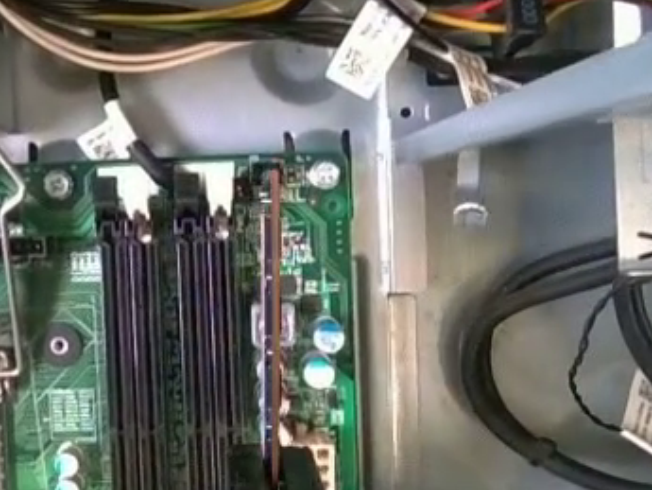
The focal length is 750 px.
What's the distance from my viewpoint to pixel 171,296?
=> 0.194 metres.
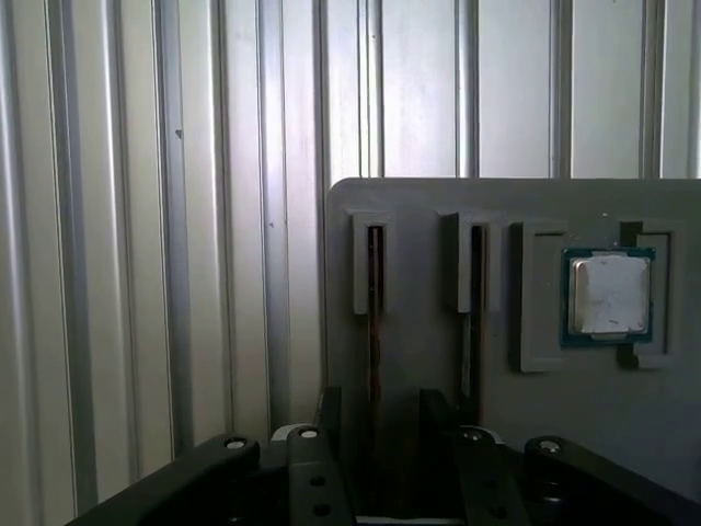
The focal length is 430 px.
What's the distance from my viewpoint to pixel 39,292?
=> 0.169 metres.
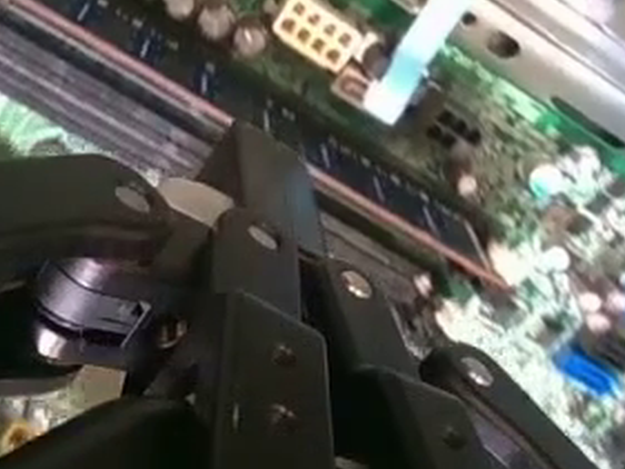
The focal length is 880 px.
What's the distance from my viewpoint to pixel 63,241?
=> 0.097 metres.
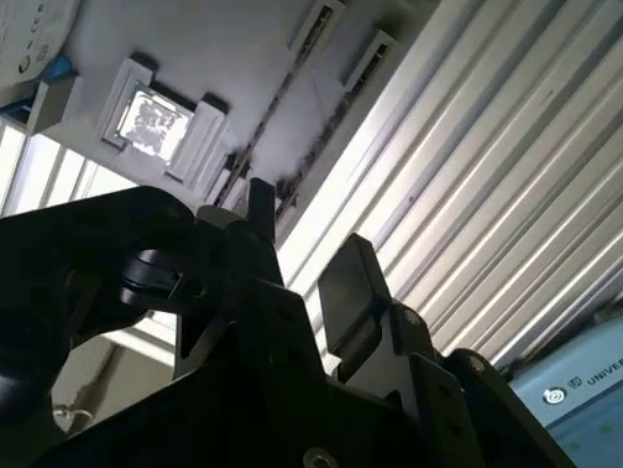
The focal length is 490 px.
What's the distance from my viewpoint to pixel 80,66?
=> 0.281 metres.
